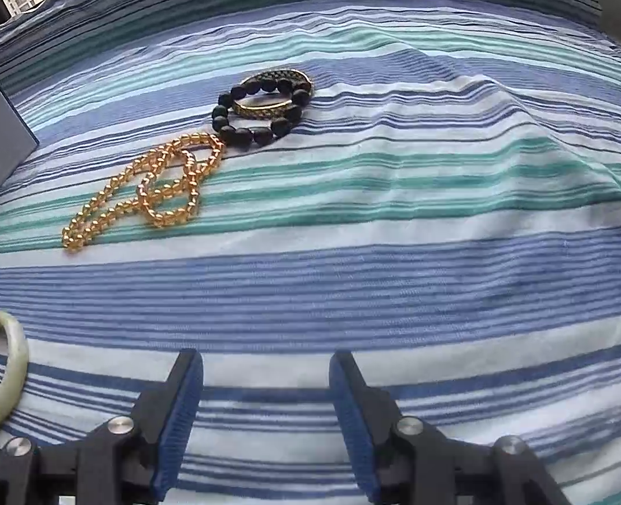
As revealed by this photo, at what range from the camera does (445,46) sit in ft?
0.932

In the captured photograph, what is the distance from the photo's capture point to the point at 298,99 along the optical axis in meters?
0.227

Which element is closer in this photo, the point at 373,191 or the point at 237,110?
the point at 373,191

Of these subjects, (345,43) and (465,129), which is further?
(345,43)

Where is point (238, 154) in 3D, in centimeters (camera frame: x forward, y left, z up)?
(22.0, 4.5, 6.3)

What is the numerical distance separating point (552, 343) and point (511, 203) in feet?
0.259

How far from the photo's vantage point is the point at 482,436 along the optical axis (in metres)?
0.114

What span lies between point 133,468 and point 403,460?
0.063 m

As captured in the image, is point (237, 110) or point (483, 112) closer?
point (483, 112)

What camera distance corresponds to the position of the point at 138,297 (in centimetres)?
16.8

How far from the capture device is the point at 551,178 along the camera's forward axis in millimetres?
175

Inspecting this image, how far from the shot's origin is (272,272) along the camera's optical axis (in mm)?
168

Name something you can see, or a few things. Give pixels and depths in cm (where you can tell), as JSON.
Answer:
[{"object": "amber bead strand", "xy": [149, 193]}, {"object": "black bead bracelet", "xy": [264, 117]}, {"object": "bed", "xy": [444, 268], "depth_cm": 15.9}]

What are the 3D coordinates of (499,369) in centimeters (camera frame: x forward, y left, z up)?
(12.9, -8.1, -4.8)

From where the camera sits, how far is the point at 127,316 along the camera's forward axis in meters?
0.162

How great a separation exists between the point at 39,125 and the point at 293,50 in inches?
12.40

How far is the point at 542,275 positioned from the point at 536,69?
0.239 meters

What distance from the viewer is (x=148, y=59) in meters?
0.357
